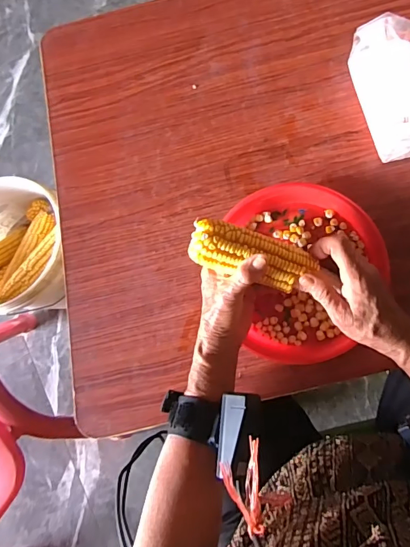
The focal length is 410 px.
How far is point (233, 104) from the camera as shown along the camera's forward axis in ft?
1.795

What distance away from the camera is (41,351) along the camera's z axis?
102.7cm

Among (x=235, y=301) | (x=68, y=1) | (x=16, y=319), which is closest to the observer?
(x=235, y=301)

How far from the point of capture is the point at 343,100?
51.5cm

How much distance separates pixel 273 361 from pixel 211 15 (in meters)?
0.489

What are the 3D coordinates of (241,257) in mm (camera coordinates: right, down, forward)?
(38, -19, 409)

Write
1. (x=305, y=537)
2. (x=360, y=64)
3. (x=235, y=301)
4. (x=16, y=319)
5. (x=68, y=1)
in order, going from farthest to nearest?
(x=68, y=1) → (x=16, y=319) → (x=360, y=64) → (x=235, y=301) → (x=305, y=537)

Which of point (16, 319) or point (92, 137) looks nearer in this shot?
point (92, 137)

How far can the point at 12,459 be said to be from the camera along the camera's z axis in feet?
2.388

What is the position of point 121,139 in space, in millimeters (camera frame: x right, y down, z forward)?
(-114, -190, 572)

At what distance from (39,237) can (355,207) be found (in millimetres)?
647

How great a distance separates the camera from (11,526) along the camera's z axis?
3.175 feet

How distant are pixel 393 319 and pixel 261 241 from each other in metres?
0.149

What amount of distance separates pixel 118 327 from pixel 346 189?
327 mm

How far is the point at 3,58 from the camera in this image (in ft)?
3.894

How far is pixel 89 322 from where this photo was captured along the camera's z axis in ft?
1.758

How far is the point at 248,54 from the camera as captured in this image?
0.549 m

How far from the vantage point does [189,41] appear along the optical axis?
570 millimetres

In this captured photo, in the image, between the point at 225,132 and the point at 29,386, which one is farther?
the point at 29,386

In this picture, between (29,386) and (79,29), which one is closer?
(79,29)

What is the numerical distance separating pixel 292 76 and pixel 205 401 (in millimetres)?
428

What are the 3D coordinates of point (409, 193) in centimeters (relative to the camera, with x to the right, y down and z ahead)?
(25.2, -10.0, 47.6)

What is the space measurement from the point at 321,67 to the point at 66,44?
37.9cm
